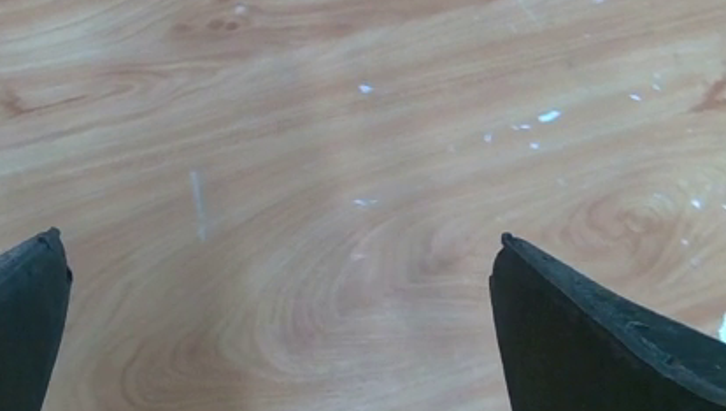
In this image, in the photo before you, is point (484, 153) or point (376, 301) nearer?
point (376, 301)

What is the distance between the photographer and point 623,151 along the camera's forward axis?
0.953 feet

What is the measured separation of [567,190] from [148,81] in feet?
0.500

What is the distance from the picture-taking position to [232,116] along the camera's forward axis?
247mm

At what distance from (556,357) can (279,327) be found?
5.34 inches

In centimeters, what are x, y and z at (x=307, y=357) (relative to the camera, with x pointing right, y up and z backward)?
(-1.8, -4.8, -24.2)

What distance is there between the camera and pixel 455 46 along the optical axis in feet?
0.908

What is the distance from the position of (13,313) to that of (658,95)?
0.257 metres

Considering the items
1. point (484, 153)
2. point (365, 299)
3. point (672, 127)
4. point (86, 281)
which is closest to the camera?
point (86, 281)

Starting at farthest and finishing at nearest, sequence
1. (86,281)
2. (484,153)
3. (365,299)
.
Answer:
(484,153) > (365,299) > (86,281)

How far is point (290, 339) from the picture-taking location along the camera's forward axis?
24.1 centimetres

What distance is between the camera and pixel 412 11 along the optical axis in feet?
0.899

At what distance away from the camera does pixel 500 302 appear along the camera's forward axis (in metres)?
0.147

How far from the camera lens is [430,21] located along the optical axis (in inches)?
10.84

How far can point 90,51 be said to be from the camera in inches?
9.30

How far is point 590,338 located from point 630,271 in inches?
7.42

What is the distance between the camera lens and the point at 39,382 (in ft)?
0.415

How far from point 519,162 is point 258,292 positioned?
105 millimetres

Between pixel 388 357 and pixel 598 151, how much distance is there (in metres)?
0.111

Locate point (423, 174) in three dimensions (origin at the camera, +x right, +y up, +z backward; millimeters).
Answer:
(20, 11, -265)

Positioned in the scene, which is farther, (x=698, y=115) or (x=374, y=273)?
(x=698, y=115)

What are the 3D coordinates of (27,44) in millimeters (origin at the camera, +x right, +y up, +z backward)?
(-108, 51, -231)

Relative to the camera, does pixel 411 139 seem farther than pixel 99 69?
Yes
